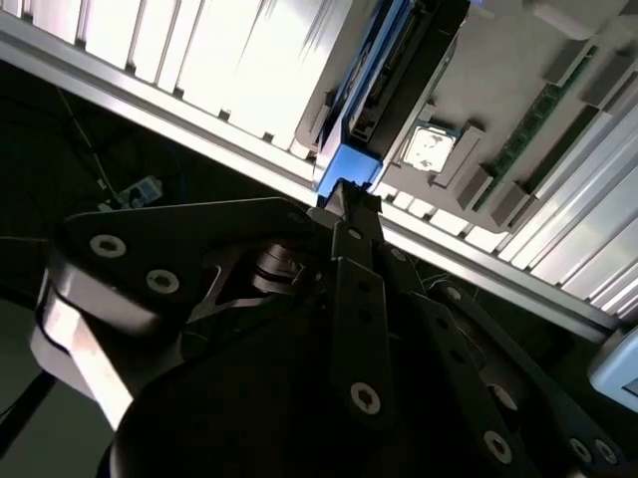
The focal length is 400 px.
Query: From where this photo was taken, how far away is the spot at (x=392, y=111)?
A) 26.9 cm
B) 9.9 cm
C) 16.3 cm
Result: C
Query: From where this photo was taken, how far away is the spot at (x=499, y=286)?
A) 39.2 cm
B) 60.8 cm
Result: A
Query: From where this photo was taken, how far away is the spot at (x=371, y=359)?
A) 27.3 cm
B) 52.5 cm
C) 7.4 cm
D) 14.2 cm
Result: C
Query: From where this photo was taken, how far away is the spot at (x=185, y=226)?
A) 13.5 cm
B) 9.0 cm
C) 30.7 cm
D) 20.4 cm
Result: B
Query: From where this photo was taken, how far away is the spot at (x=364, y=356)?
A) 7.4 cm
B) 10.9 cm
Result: A
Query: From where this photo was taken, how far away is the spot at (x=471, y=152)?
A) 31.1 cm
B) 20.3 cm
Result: A
